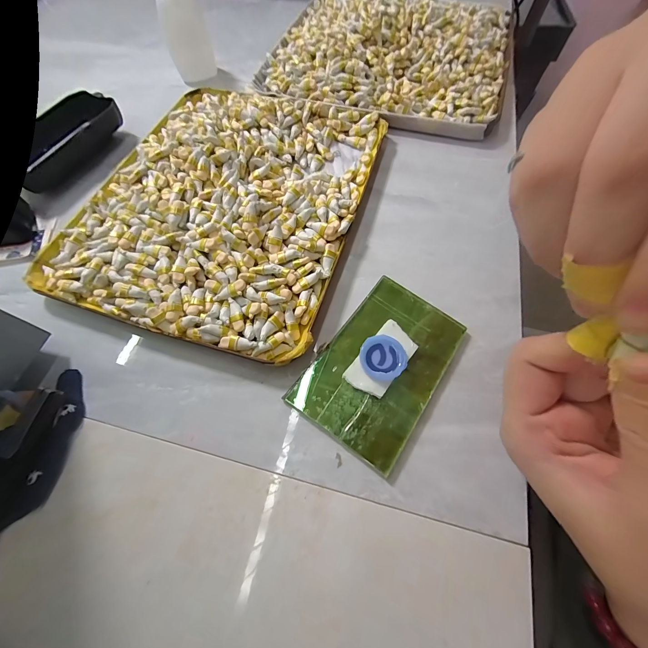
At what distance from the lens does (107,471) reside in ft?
0.529

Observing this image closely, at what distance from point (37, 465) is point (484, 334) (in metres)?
0.265

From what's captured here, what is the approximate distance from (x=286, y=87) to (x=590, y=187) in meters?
0.303

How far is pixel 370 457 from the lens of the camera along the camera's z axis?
6.13 inches

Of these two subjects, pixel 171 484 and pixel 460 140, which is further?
pixel 460 140

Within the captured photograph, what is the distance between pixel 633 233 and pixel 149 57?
480 millimetres

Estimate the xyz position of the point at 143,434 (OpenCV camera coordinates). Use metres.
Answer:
(-0.103, 0.063, 0.168)

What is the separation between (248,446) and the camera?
0.165m

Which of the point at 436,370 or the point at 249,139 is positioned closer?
the point at 436,370

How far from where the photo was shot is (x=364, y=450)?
157mm

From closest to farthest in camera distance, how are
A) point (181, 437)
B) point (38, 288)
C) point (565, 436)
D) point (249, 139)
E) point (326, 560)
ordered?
point (565, 436), point (326, 560), point (181, 437), point (38, 288), point (249, 139)

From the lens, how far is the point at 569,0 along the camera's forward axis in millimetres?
1013

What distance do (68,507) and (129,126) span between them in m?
0.321

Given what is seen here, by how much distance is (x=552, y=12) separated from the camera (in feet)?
3.451

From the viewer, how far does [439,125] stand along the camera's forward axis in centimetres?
26.1

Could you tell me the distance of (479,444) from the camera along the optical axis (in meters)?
0.159

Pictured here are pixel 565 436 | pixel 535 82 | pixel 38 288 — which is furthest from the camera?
pixel 535 82

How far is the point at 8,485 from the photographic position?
15.1 centimetres

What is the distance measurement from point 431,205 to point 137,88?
33.8 centimetres

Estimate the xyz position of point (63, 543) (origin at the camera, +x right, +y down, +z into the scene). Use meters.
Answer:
(-0.129, 0.109, 0.146)

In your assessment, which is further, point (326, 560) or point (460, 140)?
point (460, 140)

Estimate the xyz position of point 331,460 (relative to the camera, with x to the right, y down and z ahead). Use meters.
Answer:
(0.004, 0.074, 0.160)

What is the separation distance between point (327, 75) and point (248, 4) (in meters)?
0.239
